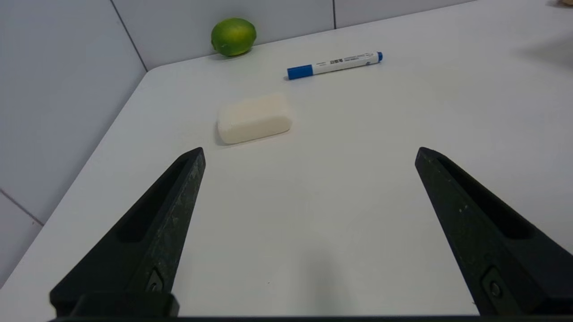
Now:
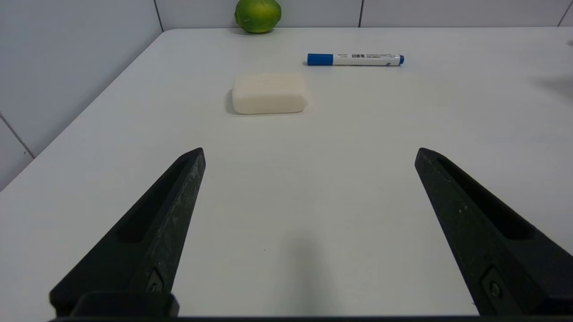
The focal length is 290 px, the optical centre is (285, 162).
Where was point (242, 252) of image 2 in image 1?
[248, 288]
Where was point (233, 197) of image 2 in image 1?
[233, 231]
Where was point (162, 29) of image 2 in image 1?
[146, 69]
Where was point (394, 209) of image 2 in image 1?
[390, 217]
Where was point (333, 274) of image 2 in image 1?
[338, 296]
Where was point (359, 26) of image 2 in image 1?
[335, 27]
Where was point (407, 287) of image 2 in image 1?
[412, 297]
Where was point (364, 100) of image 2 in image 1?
[348, 107]
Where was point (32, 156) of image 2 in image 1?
[41, 224]
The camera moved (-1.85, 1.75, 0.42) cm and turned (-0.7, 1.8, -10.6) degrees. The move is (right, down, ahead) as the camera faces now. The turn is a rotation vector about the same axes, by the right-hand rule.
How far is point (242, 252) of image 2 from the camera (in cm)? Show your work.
Match in image 1: (248, 288)
Lens distortion: small
Without the rotation = (248, 288) rotated by (0.7, -1.8, 10.6) degrees = (217, 275)
Parallax in x = 217 − 242 = -25 px
Pixels from centre = 217 − 285 = -68 px
Depth = (focal length × move right − pixels from centre × move ahead) / parallax = (290 × (-1.85) − (-68) × 0.42) / (-25) = (-536.5 − (-28.56)) / (-25) = -507.94 / (-25) = 20.3 cm
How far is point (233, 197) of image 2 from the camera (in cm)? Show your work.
Match in image 1: (233, 231)
Lens distortion: small
Without the rotation = (233, 231) rotated by (0.7, -1.8, 10.6) degrees = (212, 216)
Parallax in x = 212 − 233 = -21 px
Pixels from centre = 212 − 285 = -73 px
Depth = (focal length × move right − pixels from centre × move ahead) / parallax = (290 × (-1.85) − (-73) × 0.42) / (-21) = (-536.5 − (-30.66)) / (-21) = -505.84 / (-21) = 24.1 cm
